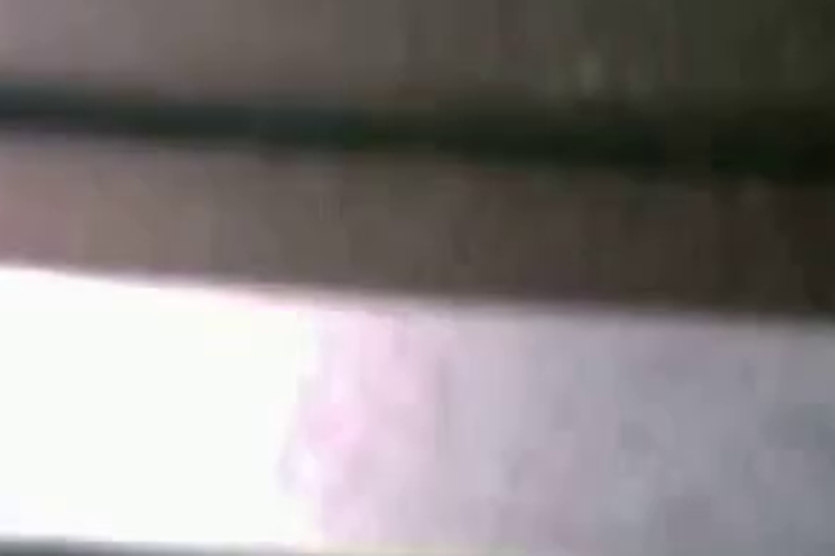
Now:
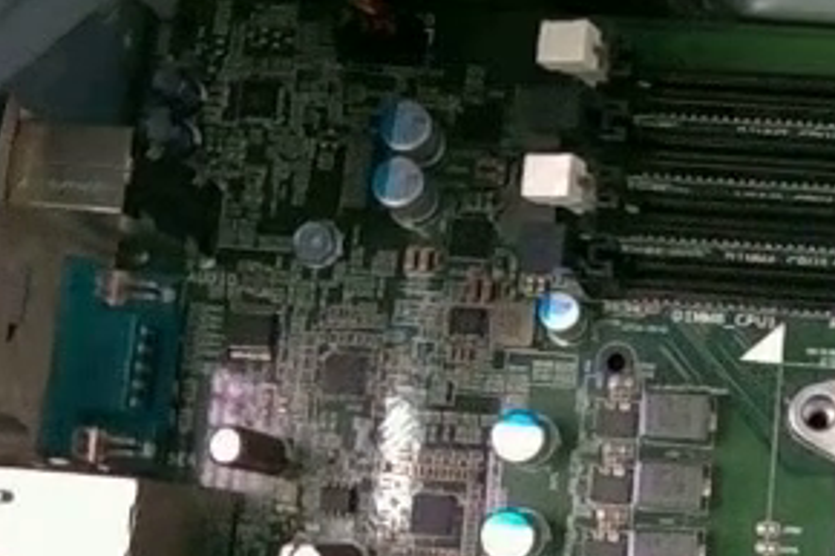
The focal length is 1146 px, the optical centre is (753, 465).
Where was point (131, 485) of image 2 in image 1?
out of view
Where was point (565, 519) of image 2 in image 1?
out of view
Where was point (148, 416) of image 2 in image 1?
out of view
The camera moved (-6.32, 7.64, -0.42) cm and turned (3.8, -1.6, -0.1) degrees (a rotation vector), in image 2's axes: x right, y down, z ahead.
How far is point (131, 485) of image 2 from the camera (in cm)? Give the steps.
Match in image 1: out of view, so can't triangulate
Estimated depth ≈ 15.2 cm
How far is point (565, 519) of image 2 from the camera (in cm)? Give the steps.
Match in image 1: out of view, so can't triangulate
Estimated depth ≈ 17.8 cm
